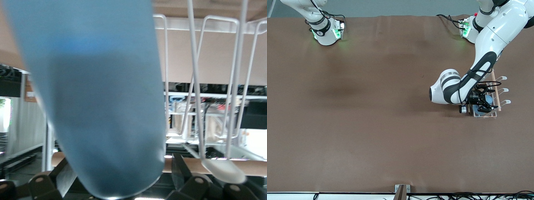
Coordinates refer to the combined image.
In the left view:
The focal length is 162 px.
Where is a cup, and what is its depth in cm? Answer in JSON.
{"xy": [100, 100], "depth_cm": 10.4}
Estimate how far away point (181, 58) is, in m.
0.403
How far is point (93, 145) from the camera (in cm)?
11.2
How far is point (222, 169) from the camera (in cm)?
12.8
